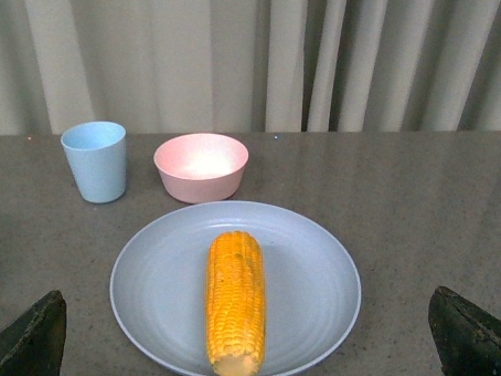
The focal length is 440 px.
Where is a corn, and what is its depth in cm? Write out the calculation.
Pixel: (235, 293)
Edge pixels: (205, 306), (265, 306)
Size in the image = 265 − 205 = 60 px
Physical size ≈ 4.6 cm
Distance = focal length × physical size ÷ size in the image = 440 × 4.6 ÷ 60 = 33.7 cm
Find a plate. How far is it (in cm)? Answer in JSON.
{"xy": [157, 288], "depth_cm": 41.8}
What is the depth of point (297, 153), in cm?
66.3
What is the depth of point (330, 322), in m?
0.374
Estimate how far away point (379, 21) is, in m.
0.599
